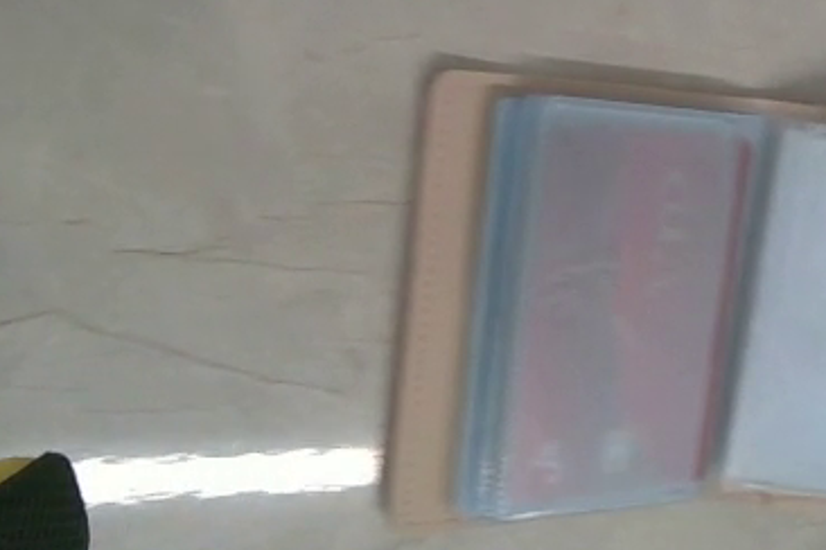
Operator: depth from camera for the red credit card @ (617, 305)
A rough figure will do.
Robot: around 0.20 m
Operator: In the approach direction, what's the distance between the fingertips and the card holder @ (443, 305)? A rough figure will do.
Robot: around 0.09 m
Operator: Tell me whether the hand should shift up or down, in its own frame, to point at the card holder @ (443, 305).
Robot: down
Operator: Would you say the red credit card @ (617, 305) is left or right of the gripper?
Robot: right
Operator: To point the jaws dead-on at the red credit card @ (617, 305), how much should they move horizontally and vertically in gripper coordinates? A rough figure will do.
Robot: right by 0.02 m, then down by 0.04 m
